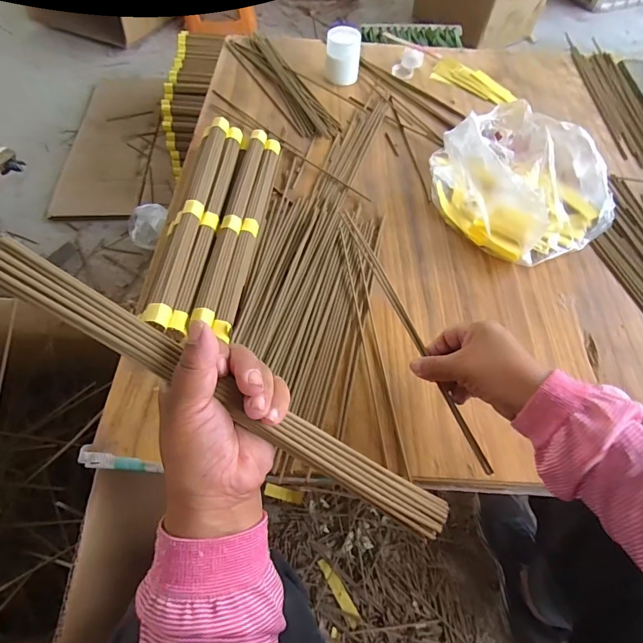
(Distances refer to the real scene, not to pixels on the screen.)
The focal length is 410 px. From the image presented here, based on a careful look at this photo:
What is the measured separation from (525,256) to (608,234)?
0.142 metres

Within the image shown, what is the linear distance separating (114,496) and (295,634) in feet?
0.722

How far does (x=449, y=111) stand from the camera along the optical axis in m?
0.657

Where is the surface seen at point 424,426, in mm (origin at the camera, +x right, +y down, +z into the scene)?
(100, 101, 398)

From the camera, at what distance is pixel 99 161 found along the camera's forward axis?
3.913ft

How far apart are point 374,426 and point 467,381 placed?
105 millimetres

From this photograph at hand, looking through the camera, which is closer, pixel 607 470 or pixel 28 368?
pixel 607 470

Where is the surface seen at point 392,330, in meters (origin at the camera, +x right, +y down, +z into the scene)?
(0.078, 0.010, 0.452)

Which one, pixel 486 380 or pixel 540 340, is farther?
pixel 540 340

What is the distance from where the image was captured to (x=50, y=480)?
509 millimetres

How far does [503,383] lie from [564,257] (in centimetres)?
29.5

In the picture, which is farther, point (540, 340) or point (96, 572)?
point (540, 340)

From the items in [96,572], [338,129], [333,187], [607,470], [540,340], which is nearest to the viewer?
[607,470]

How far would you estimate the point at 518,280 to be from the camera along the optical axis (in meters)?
0.493

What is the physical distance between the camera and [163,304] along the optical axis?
1.281 feet

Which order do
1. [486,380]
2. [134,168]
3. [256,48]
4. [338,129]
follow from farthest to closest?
[134,168]
[256,48]
[338,129]
[486,380]

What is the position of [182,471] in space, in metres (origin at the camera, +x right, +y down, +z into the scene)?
(-0.079, 0.085, 0.232)

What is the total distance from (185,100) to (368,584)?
1.145m

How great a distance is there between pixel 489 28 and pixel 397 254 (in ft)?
4.970

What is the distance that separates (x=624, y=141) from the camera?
63.6cm

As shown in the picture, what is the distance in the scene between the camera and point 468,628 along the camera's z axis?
2.178ft

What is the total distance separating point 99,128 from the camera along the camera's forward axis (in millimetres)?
1281

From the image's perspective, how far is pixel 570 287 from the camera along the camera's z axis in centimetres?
49.1
